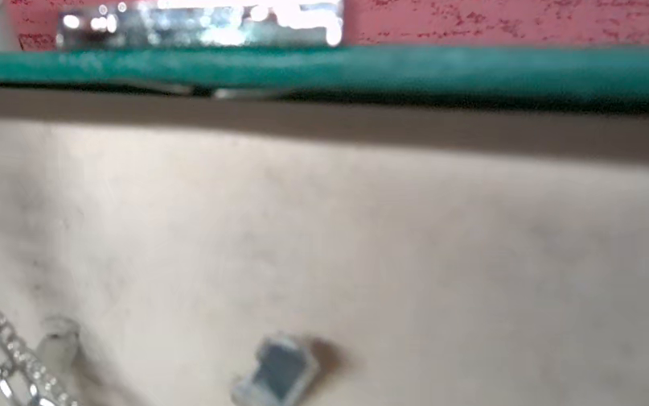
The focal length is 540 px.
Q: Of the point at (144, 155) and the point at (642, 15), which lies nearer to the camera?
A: the point at (144, 155)
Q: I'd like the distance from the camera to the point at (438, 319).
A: ~7.2 cm
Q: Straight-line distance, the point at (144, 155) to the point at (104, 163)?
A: ~0.7 cm
